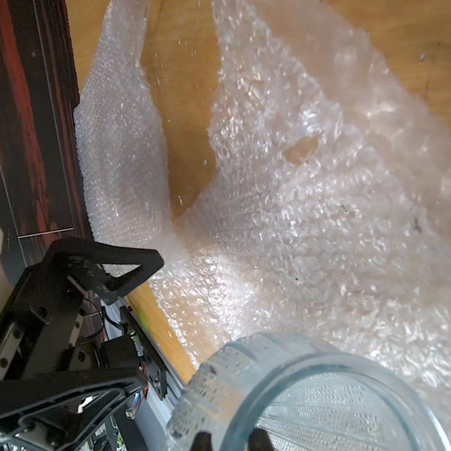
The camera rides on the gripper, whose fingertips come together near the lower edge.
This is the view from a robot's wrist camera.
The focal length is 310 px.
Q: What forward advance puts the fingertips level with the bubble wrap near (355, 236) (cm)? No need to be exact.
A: ~9 cm
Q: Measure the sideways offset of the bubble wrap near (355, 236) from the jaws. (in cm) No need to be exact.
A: right by 7 cm
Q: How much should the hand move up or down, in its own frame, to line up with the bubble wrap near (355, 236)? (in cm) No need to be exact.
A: up by 3 cm
